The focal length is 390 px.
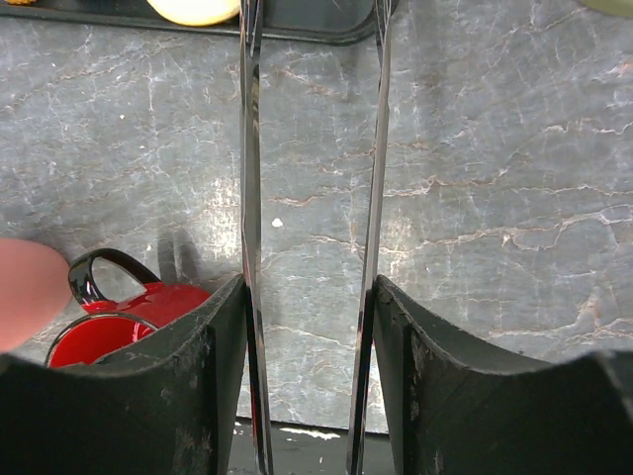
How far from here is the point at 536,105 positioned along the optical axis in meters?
0.253

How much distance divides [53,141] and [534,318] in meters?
0.370

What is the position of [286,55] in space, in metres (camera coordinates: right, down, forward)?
(-0.020, -0.125, 0.264)

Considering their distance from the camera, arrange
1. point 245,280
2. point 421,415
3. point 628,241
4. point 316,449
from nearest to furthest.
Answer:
point 421,415, point 245,280, point 628,241, point 316,449

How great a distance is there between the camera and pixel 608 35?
24.5cm

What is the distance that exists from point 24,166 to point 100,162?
0.202 feet

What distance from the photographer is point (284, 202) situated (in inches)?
10.82

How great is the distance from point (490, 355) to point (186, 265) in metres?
0.248

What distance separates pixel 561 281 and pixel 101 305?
29.1 centimetres

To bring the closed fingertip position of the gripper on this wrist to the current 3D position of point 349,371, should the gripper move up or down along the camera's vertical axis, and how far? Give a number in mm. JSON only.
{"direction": "down", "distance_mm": 80}

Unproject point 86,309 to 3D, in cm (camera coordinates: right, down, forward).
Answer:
(-12.6, 3.9, 21.2)

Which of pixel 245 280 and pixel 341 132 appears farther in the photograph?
pixel 341 132

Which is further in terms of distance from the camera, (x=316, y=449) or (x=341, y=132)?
(x=316, y=449)

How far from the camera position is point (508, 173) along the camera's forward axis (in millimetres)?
259

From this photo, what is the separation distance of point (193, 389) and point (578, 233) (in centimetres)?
27.3

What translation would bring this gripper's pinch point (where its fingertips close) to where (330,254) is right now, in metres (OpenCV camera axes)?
(0.013, -0.006, 0.126)

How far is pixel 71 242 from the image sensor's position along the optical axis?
0.292 m

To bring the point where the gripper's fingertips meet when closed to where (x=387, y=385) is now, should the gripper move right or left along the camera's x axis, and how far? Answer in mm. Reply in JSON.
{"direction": "right", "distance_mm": 25}

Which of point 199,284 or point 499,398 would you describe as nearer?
point 499,398

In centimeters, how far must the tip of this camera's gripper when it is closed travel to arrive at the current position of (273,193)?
13.8

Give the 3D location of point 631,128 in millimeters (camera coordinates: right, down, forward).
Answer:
(206, -72, 249)

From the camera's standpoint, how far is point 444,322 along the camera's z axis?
0.322ft

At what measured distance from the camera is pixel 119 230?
28.8 cm

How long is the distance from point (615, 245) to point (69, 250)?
39.1 cm

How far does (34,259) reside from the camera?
0.865 feet

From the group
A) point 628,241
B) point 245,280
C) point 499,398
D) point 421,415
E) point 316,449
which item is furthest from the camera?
point 316,449

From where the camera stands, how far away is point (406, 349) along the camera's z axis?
3.77 inches
